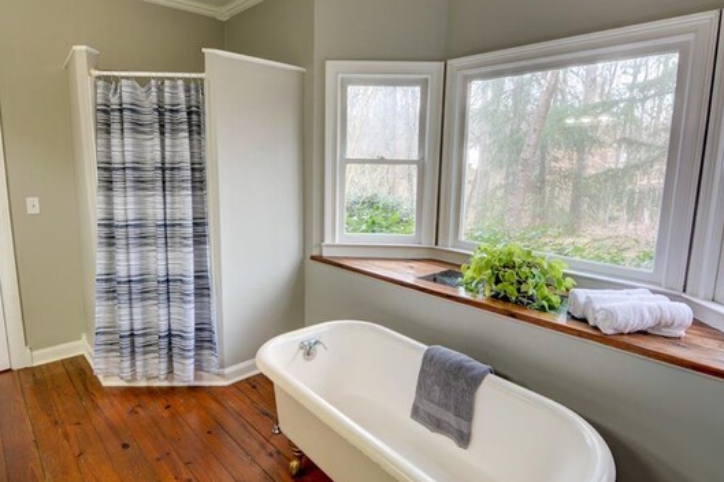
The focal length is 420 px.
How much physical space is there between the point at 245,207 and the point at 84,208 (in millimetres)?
1109

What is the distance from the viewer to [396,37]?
253 centimetres

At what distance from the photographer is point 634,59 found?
1.86 metres

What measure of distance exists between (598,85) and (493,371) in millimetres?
1435

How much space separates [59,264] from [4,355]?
65 centimetres

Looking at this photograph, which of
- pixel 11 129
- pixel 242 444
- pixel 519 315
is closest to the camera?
pixel 519 315

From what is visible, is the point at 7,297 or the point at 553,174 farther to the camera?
the point at 7,297

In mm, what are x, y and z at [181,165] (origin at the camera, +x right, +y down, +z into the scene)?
(-1046, -441, 2401)

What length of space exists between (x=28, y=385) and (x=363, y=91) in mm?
2795

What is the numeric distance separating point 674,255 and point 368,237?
1.63 meters

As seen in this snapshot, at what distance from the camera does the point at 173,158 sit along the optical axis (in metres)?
2.40

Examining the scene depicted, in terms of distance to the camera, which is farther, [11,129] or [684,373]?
[11,129]

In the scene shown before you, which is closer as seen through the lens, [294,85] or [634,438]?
[634,438]

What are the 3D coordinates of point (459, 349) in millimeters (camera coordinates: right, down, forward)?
(479, 535, 2076)

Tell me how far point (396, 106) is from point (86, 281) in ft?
7.95

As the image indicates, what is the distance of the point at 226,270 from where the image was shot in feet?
8.34

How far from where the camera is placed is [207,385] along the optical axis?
267cm

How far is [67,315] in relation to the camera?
2.94 meters

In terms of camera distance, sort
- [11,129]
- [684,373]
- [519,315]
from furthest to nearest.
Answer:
[11,129]
[519,315]
[684,373]

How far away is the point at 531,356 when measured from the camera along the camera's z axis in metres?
1.80

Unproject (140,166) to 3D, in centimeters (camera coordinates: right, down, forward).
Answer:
(-127, -43, 237)

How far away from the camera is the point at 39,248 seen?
9.08ft

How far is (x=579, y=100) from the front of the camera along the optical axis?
2.05 meters
